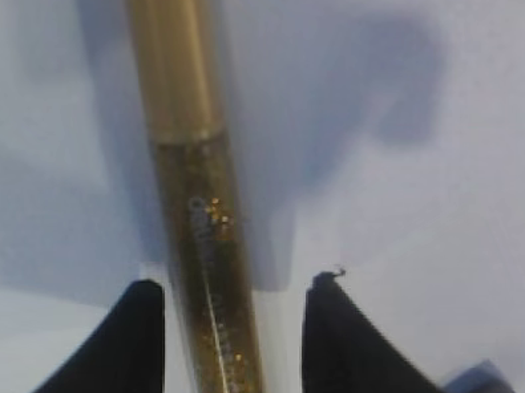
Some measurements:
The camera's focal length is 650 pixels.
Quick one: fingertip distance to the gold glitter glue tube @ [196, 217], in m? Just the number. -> 0.023
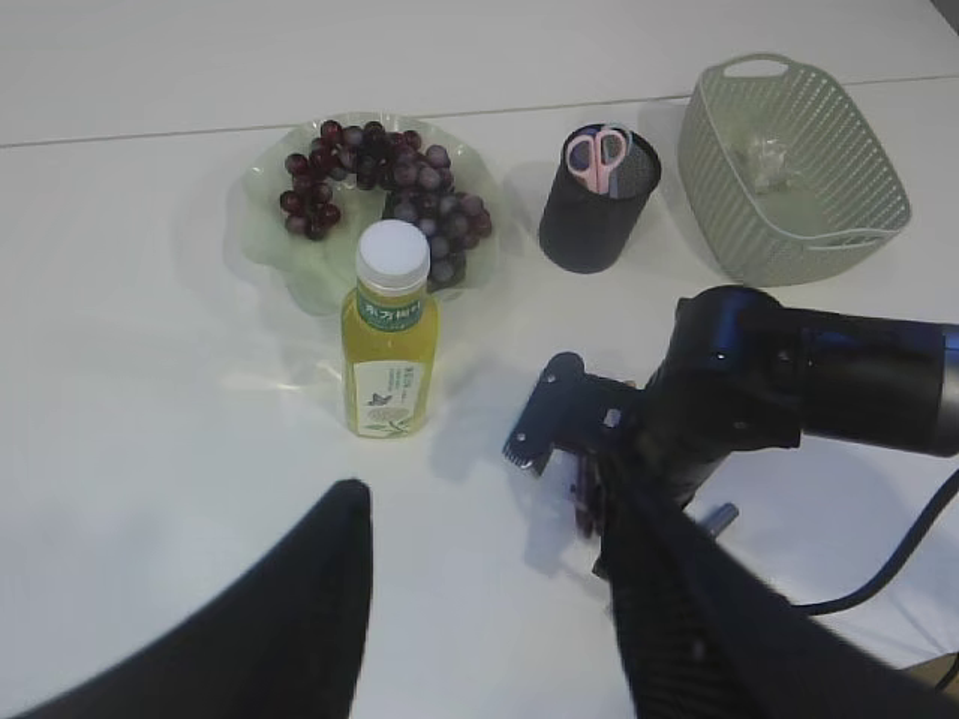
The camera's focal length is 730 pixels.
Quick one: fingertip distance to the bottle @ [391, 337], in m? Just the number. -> 0.323
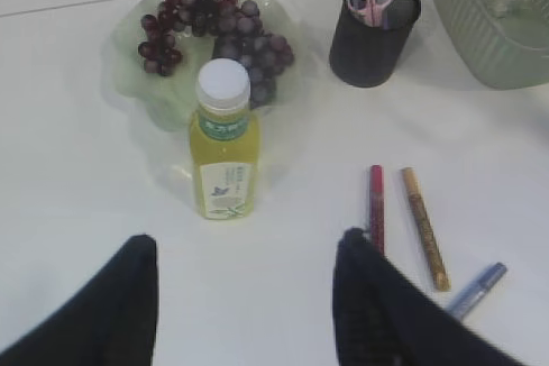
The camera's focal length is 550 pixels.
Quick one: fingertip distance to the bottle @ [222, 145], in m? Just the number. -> 0.324
